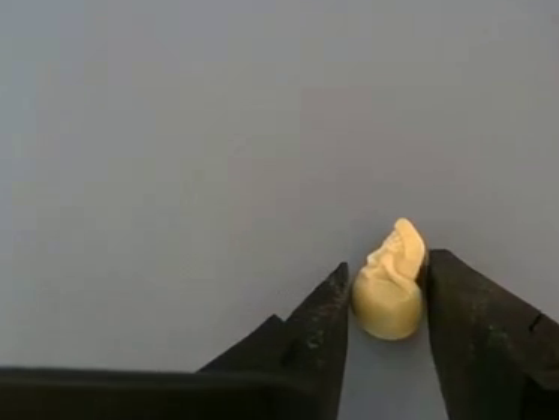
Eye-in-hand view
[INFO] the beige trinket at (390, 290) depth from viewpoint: 96mm
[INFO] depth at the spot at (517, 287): 106mm
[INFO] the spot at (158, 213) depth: 117mm
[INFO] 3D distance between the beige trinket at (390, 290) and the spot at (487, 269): 28mm
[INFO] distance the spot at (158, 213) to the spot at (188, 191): 9mm
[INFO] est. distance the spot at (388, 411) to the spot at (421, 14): 97mm
